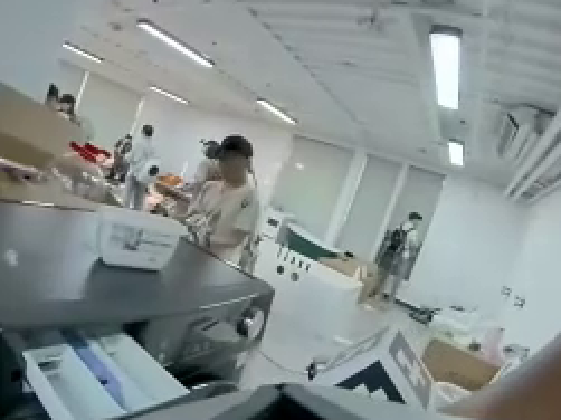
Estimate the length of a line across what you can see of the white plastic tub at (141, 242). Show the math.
Physical span ≈ 13.9 cm
Edge pixels: (100, 234), (175, 245)
Span in pixels = √((175 - 100)² + (245 - 234)²) = 76 px
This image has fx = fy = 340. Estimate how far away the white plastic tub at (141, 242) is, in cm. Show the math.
Depth = focal length × physical span / span in pixels = 340 × 13.9 / 76 = 62.2 cm
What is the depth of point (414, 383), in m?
0.212
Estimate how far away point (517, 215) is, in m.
3.847
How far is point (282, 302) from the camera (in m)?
3.595
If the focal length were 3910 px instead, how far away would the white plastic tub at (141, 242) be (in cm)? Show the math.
Depth = focal length × physical span / span in pixels = 3910 × 13.9 / 76 = 715.1 cm
